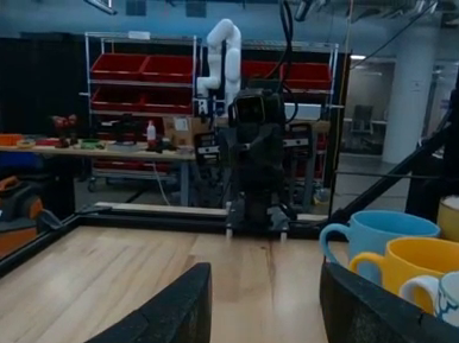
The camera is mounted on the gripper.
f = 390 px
How much further along its pointing direction must the tool tip go to reach the level of the white handle located at [427, 283] (centimetres)? Number only. 14.2
Please report the left/right offset of the white handle located at [427, 283] from the gripper. Answer in centimetres. Number only. Positive means right. 12.2
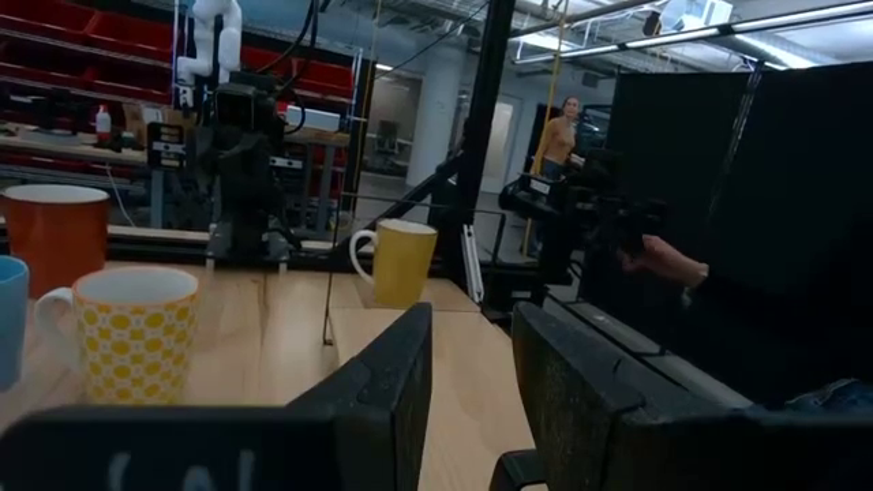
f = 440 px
How much further along its pointing direction must the tool tip go to reach the level of the blue mug located at [14, 268] (centimetres)? Number only. 23.9
Please report the left/right offset of the blue mug located at [14, 268] from the gripper. Answer in centimetres. Number only. Count right as positive. -36.5
